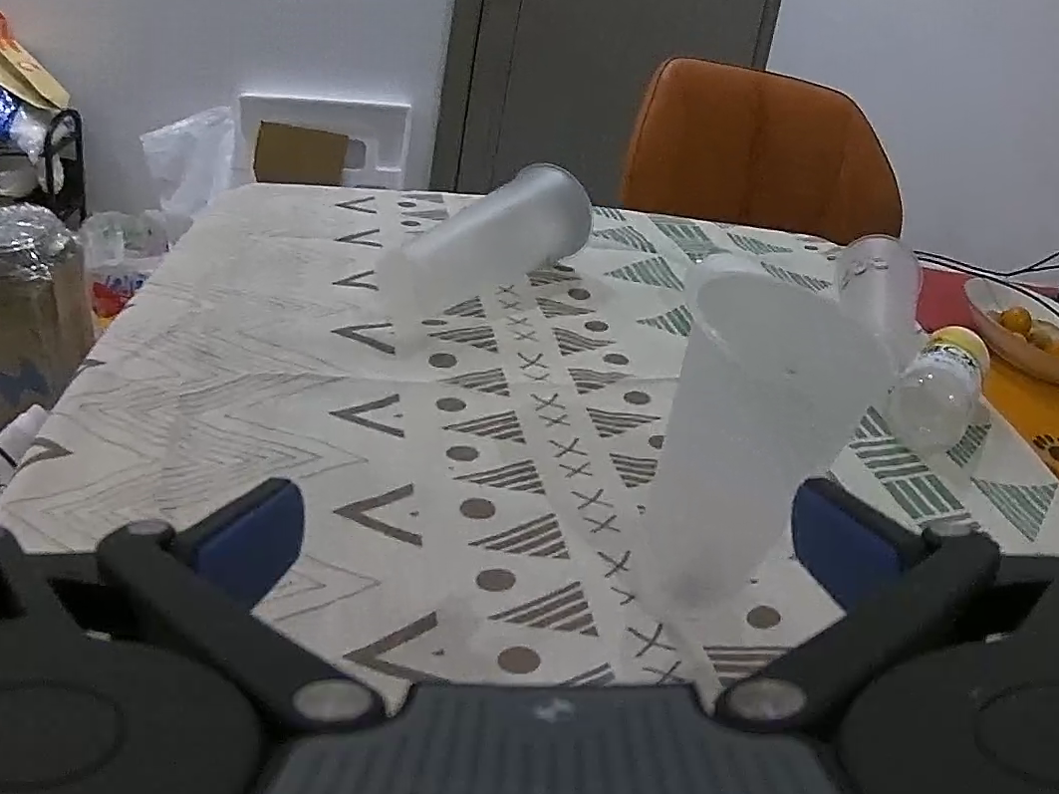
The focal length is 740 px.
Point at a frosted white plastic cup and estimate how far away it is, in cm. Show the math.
Position in the image: (535, 221)
Edge pixels: (462, 209), (502, 284)
Apparent span = √((502 - 462)² + (284 - 209)²) = 85 px
Actual span ≈ 6.3 cm
Distance = focal length · actual span / apparent span = 740 · 6.3 / 85 = 54.8 cm
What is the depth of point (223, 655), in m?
0.063
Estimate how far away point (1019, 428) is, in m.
0.539
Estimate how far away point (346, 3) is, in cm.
170.1
